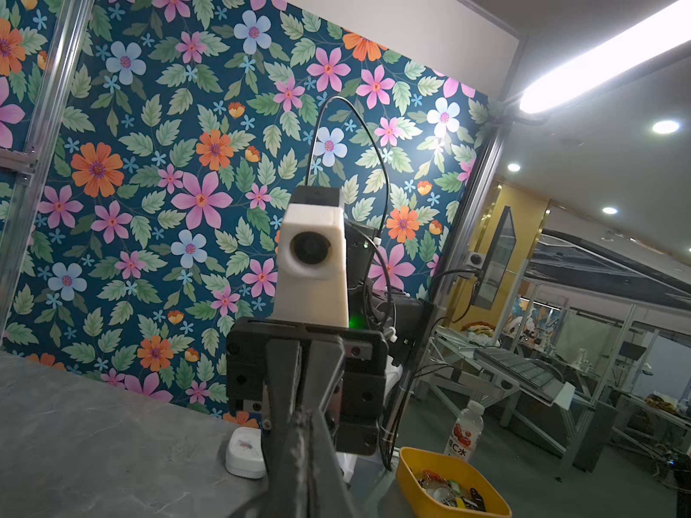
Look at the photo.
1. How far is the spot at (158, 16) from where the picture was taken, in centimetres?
Approx. 62.4cm.
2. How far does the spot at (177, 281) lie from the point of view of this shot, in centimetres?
Approx. 68.3cm.
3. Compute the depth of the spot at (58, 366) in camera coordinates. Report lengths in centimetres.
Approx. 63.5cm.
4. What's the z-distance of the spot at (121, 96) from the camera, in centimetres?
Approx. 62.1cm.
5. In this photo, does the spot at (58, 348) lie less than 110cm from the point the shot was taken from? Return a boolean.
True
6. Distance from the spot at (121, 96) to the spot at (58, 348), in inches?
Approx. 23.5in.
